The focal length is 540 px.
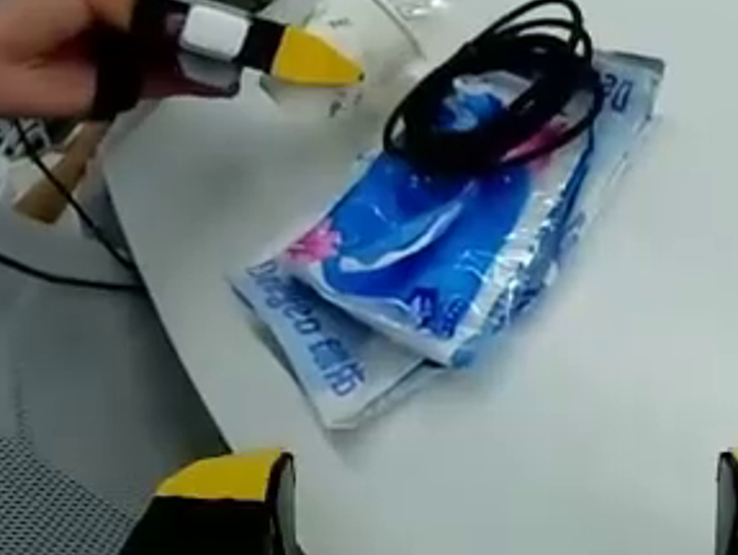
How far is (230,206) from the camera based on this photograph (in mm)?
355

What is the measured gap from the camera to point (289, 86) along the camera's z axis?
0.274 meters

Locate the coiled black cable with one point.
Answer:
[500,78]

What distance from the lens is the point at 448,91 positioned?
26.3 cm

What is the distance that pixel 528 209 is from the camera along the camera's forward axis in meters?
0.213

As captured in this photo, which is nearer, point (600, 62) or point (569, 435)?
point (569, 435)

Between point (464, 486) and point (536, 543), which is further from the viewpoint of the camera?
point (464, 486)

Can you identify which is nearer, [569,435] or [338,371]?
[569,435]

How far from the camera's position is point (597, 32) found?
0.276 m

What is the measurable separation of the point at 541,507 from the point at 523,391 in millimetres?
44

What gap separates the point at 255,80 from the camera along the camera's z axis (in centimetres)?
45.7

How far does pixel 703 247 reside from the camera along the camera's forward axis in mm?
178

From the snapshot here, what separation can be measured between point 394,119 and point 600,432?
0.183 metres

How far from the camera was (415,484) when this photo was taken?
7.52 inches

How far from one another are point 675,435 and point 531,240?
0.308 feet

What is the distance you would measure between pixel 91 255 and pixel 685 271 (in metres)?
0.382

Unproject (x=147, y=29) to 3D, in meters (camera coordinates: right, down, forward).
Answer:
(-0.120, -0.121, 0.243)

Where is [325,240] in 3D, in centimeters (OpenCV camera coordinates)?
(-2.1, -1.7, 25.8)
